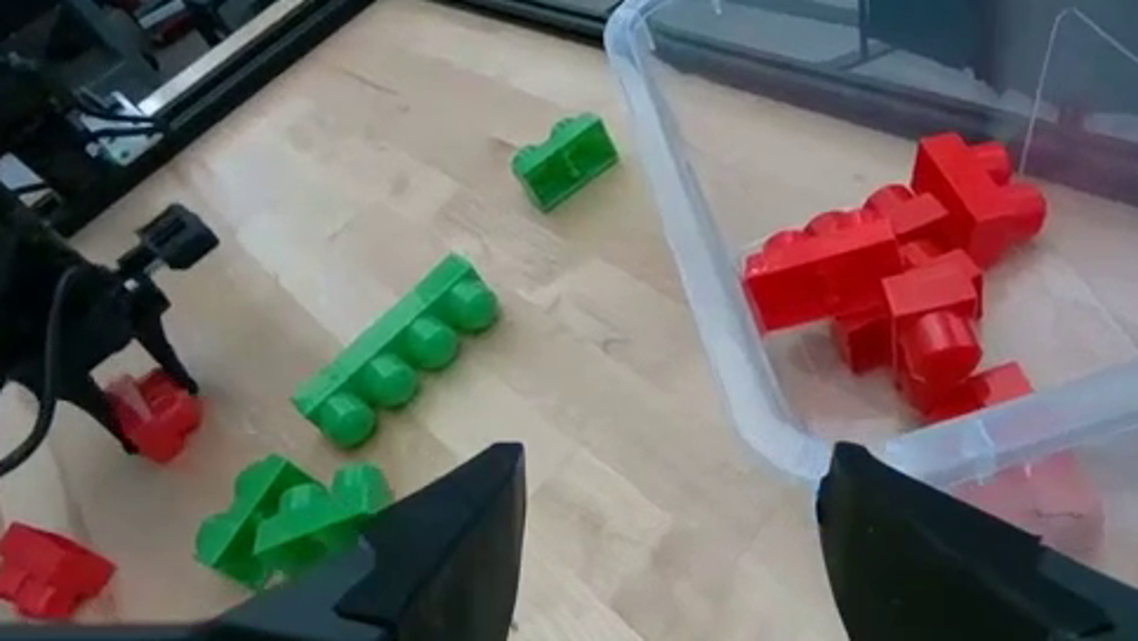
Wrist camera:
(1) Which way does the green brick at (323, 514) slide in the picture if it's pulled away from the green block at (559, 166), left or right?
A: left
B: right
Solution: A: left
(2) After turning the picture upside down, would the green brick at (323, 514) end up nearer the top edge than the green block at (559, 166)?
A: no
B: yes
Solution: B: yes
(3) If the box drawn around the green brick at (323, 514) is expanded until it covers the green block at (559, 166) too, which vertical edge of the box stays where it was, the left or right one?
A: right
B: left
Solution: B: left
